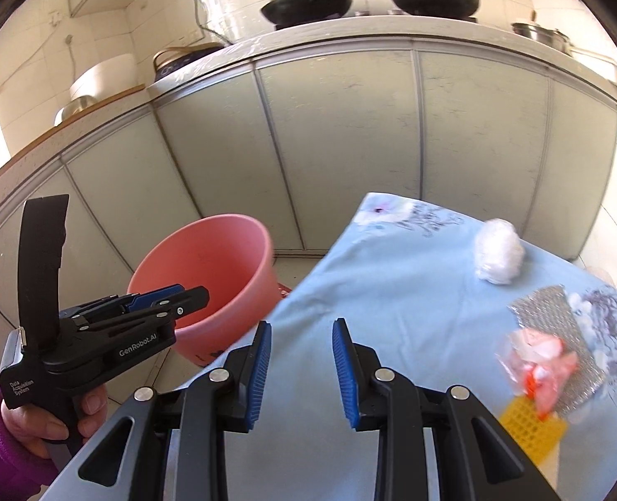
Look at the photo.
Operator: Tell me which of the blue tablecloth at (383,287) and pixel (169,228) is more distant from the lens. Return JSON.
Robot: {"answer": "pixel (169,228)"}
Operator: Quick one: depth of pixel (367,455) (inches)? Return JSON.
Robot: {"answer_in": 5.3}
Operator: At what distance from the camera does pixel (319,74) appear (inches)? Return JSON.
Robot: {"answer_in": 20.1}
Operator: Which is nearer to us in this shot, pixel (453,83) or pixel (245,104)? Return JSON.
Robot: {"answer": "pixel (453,83)"}
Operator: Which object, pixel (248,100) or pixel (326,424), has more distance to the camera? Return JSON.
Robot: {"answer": "pixel (248,100)"}
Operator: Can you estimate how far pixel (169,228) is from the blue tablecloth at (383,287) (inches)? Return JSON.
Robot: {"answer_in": 29.7}
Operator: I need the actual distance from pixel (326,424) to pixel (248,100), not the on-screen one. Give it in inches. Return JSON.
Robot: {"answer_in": 27.8}
